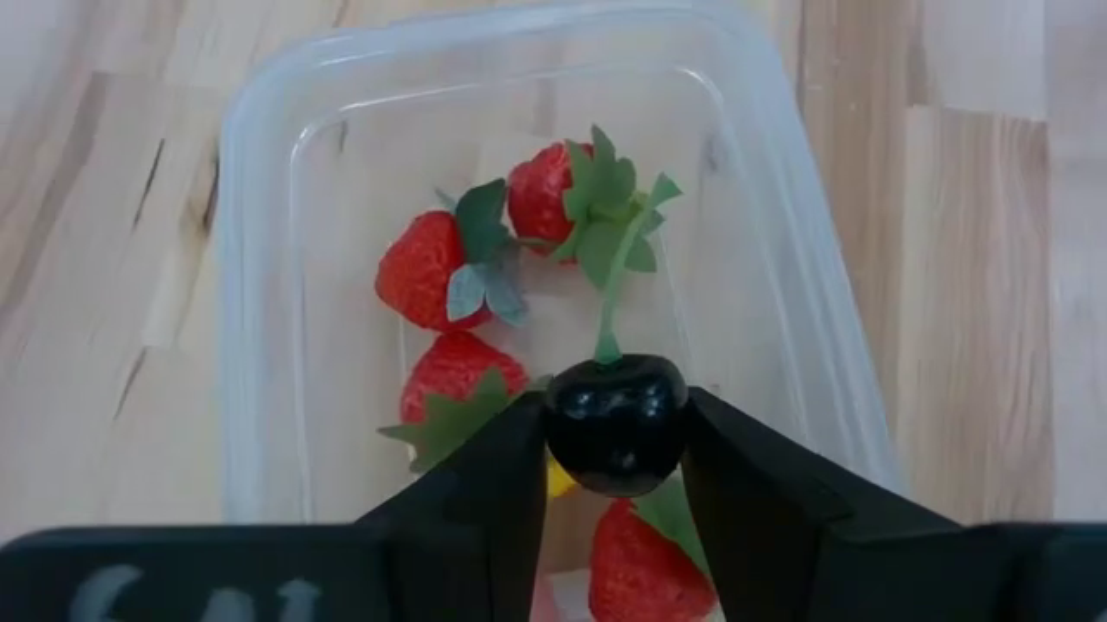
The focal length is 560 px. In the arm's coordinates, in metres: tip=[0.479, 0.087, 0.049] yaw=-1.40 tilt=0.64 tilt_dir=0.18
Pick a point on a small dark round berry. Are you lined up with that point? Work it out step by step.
Small dark round berry: pixel (616, 420)
Where the gripper would land if lowered straight down: (610, 414)
Error right in the picture ≈ -0.001 m
Error up in the picture ≈ -0.004 m
Picture right, in the arm's axes = (cos(yaw), sin(yaw)) = (cos(-1.40), sin(-1.40)) = (0.170, -0.985)
Picture up, in the arm's axes = (-sin(yaw), cos(yaw)) = (0.985, 0.170)
Move = error right × picture right + error up × picture up = -0.001 × (0.170, -0.985) + (-0.004) × (0.985, 0.170) = (-0.004, 0.000) m
Goal = tip + move = (0.479, 0.087) + (-0.004, 0.000) = (0.475, 0.087) m
Distance to move = √((-0.004)² + 0.000²) = 0.004 m
Lined up (within 0.02 m)? 0.004 < 0.02, so yes
